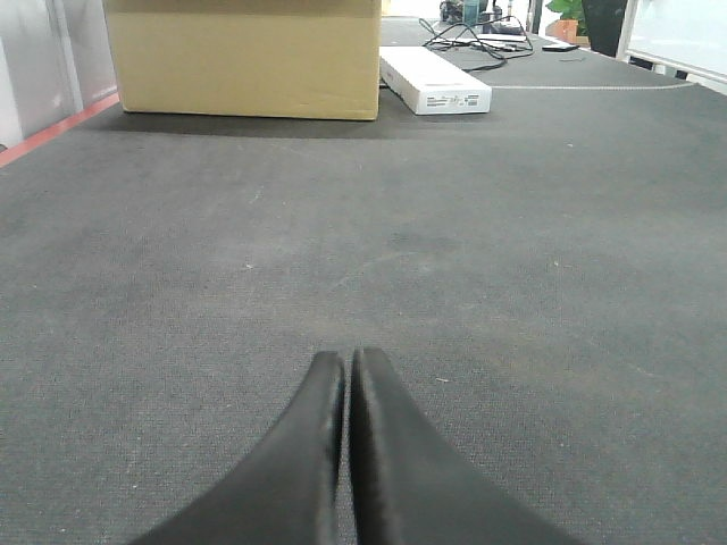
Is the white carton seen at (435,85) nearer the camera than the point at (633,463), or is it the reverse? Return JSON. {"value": "point at (633,463)"}
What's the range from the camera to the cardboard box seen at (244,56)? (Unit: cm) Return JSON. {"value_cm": 94.7}
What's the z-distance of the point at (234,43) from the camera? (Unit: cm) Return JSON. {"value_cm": 93.8}
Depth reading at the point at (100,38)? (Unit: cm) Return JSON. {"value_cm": 116.2}
